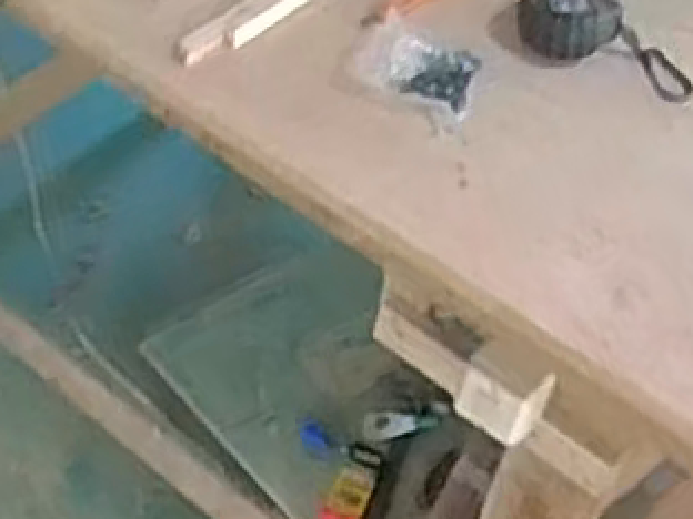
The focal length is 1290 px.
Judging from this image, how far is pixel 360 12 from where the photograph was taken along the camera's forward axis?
1039mm

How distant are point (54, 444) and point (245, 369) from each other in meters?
0.310

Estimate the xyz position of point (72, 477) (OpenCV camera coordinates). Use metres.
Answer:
(-0.355, 0.284, 1.659)

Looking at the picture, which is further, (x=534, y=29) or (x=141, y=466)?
(x=141, y=466)

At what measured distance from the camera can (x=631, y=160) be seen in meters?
0.979

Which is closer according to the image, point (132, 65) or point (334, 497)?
point (132, 65)

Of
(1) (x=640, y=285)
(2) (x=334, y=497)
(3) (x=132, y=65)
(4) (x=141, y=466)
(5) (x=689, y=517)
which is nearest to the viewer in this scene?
(1) (x=640, y=285)

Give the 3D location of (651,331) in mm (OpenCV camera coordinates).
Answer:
(199, 47, 871)

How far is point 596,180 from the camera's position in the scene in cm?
95.9

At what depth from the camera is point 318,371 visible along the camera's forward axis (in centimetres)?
159.0

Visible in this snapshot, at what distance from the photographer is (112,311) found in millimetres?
1879

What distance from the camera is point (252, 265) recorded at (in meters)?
1.901

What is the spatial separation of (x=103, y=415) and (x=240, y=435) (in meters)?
0.188

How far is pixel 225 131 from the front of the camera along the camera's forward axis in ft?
3.178

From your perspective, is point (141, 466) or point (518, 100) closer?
point (518, 100)

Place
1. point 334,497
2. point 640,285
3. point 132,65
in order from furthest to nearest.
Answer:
point 334,497
point 132,65
point 640,285

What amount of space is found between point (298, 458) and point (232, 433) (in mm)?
82

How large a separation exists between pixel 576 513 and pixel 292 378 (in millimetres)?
568

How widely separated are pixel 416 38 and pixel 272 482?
626 millimetres

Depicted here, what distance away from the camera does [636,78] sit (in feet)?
3.361

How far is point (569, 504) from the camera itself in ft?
3.481

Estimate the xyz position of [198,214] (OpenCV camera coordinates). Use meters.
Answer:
(-0.217, -0.067, 1.890)

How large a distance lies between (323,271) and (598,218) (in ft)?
2.570
